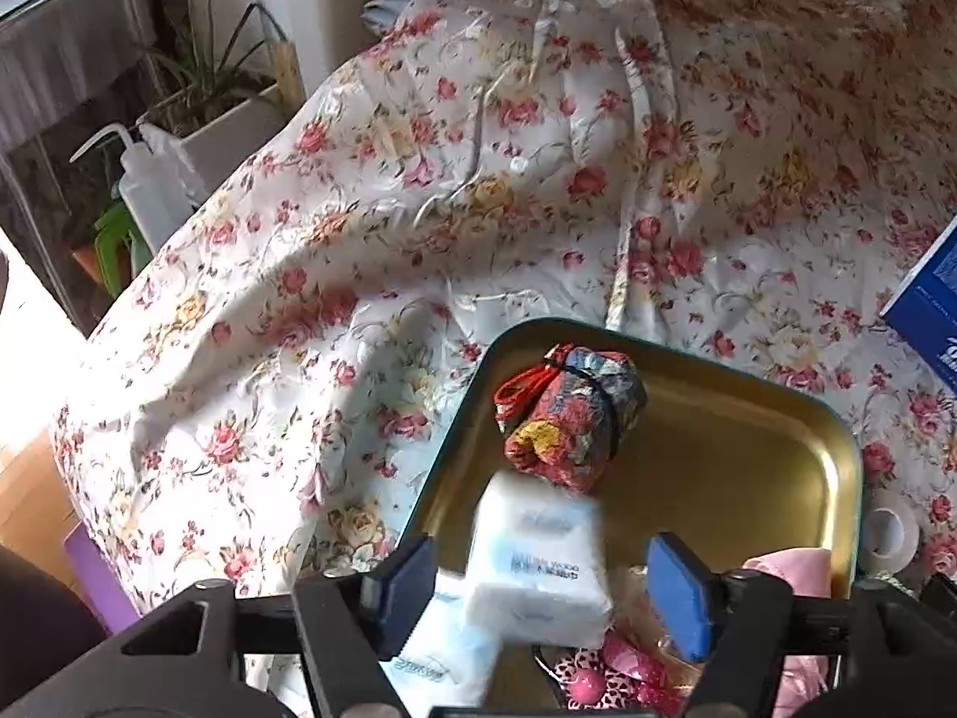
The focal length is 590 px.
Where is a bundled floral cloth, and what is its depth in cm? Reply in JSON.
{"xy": [573, 416], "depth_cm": 24.8}
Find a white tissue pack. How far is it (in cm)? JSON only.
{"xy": [538, 565], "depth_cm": 20.7}
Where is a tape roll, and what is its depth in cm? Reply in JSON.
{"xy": [892, 530], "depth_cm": 26.9}
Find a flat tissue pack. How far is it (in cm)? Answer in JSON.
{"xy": [439, 652], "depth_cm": 22.1}
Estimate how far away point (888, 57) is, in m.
0.416
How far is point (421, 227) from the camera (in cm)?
32.0
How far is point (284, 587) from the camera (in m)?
0.239
